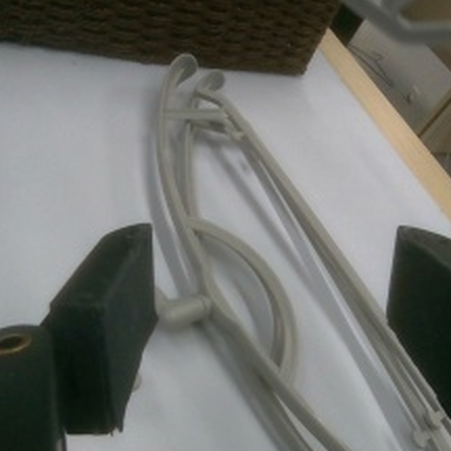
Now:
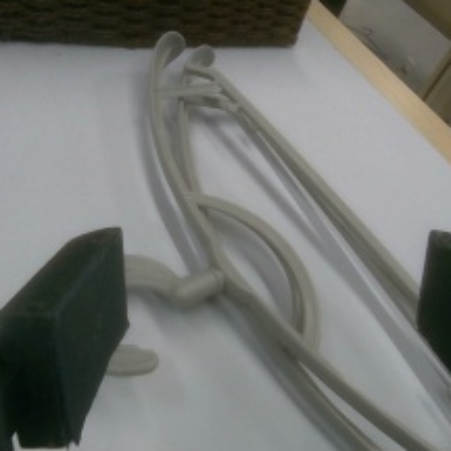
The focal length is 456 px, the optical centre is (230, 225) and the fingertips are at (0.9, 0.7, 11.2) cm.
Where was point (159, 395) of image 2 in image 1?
[141, 416]
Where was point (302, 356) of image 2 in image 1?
[277, 388]
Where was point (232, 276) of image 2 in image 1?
[219, 303]
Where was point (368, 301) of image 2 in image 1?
[346, 339]
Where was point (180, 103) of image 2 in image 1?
[187, 125]
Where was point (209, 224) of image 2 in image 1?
[203, 250]
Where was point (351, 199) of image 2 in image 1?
[340, 235]
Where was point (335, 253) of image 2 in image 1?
[320, 289]
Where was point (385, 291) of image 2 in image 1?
[363, 331]
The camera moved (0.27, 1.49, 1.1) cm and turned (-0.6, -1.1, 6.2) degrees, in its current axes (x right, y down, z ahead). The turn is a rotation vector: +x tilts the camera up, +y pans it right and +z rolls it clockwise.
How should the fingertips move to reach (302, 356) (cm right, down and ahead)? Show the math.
Match in image 1: (277, 388)
Lens distortion: small, but the shift is too small to rely on once the turn is undone
Estimated depth ≈ 23.2 cm
Right of the camera = (x - centre x) * depth / focal length = (302 - 230) * 23.2 / 456 = 3.7 cm
Down from the camera = (y - centre y) * depth / focal length = (356 - 225) * 23.2 / 456 = 6.7 cm
Offset = (right, down, depth) - fingertips = (3.7, 6.7, 23.2) - (0.9, 0.7, 11.2) = (2.8, 6.0, 12.0) cm
Would the fingertips close on that exact spot? no
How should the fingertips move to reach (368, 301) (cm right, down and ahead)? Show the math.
Match in image 1: (346, 339)
Lens distortion: small
With the camera's turn undone = (346, 339) rotated by (0.6, 1.1, -6.2) degrees = (366, 321)
Disparity in y = 321 - 301 = 20 px
Pixels from centre = 321 - 225 = 96 px
Depth = (focal length * move down - pixels from centre * move ahead) / disparity = (456 * 1.49 - 96 * 1.1) / 20 = (679.44 - 105.6) / 20 = 573.84 / 20 = 28.7 cm
Right of the camera = (x - centre x) * depth / focal length = (368 - 230) * 28.7 / 456 = 8.7 cm
Down from the camera = (y - centre y) * depth / focal length = (301 - 225) * 28.7 / 456 = 4.8 cm
Offset = (right, down, depth) - fingertips = (8.7, 4.8, 28.7) - (0.9, 0.7, 11.2) = (7.8, 4.1, 17.5) cm
Would the fingertips close on that exact spot? no
